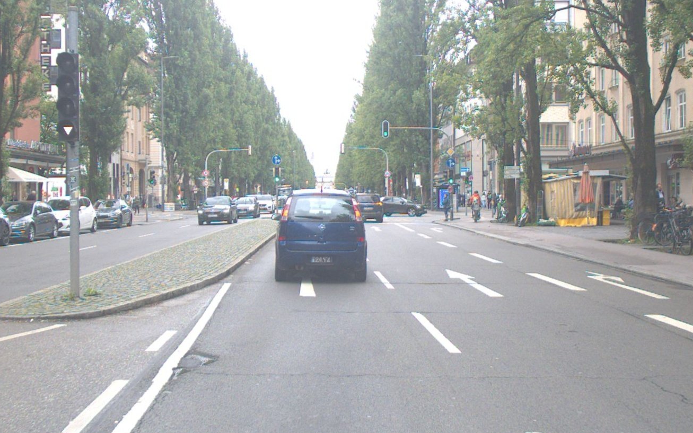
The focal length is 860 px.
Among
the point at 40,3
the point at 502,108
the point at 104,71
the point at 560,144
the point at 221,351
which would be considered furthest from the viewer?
the point at 560,144

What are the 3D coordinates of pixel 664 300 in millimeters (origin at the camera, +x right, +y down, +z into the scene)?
(4783, 1198, 12945)

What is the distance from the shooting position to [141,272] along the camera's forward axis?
15567 mm

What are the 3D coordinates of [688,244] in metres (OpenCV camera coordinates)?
(10.23, 0.78, 25.73)

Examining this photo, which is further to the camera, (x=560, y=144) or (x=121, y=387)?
(x=560, y=144)

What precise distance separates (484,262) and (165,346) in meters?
12.4

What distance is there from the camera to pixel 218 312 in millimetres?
11538

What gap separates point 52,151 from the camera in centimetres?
5990

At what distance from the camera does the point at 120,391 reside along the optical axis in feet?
22.0

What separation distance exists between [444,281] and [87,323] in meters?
7.30

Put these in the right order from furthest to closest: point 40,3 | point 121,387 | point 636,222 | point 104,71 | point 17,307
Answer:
point 104,71, point 40,3, point 636,222, point 17,307, point 121,387

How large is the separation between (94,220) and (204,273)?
24.9 metres

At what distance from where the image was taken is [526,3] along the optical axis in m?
26.4

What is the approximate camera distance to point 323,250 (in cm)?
1468

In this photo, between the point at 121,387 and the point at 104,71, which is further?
the point at 104,71

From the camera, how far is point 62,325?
9851 mm

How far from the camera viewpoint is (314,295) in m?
13.4

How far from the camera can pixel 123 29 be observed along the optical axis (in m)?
58.5

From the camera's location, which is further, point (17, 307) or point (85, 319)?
point (17, 307)

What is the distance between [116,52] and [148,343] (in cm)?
5662

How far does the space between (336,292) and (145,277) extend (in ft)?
11.1

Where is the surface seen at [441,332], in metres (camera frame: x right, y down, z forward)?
(1.09, 1.27, 9.90)

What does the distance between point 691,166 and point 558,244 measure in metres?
4.88
